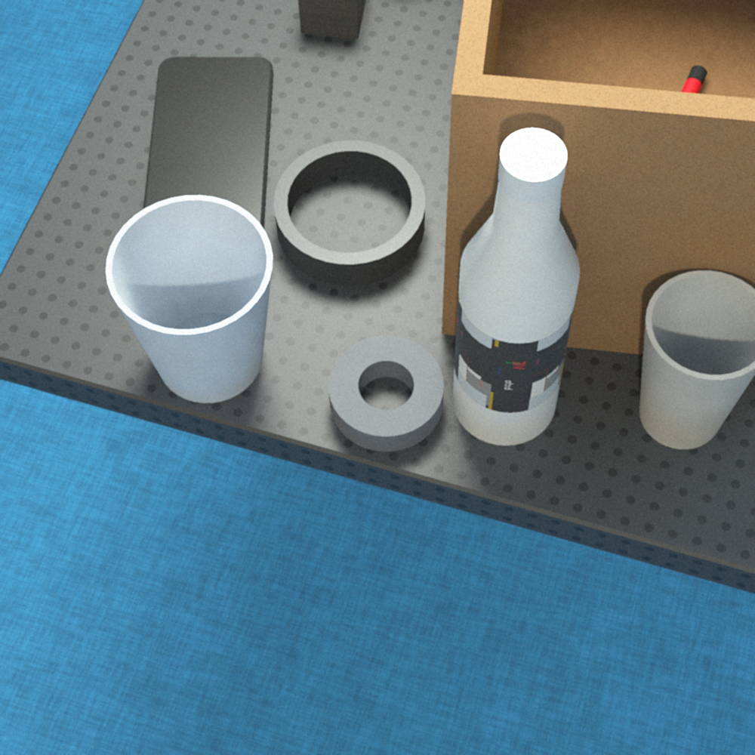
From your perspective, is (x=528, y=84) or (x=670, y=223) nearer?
(x=528, y=84)

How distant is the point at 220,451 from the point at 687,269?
1034 mm

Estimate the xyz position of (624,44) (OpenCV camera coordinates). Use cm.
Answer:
(16.4, -22.1, 101.3)

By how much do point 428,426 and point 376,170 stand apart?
0.185 m

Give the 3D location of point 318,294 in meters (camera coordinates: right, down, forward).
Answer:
(-0.035, -0.051, 0.924)

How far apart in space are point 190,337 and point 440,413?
0.162m

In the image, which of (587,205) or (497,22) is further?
(497,22)

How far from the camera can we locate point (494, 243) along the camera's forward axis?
2.400 feet

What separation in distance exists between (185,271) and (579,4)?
0.346 metres

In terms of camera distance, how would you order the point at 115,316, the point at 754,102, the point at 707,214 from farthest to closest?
the point at 115,316 > the point at 707,214 > the point at 754,102

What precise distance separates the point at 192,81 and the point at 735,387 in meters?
0.418

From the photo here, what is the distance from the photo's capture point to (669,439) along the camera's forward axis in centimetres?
86.0

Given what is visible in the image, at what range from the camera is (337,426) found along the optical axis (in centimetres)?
87.8

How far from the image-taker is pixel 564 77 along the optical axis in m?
1.000

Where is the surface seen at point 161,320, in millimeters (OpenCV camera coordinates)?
(-126, -33, 895)

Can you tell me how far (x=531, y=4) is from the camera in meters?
1.031

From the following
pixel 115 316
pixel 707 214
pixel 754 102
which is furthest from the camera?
pixel 115 316

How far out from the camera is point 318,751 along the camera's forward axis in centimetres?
160.6

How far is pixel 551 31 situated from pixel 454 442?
31.3cm

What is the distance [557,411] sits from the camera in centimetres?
88.3

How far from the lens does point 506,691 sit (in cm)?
163.4

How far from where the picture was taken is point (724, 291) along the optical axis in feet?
2.677

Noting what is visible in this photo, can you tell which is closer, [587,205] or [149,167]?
[587,205]
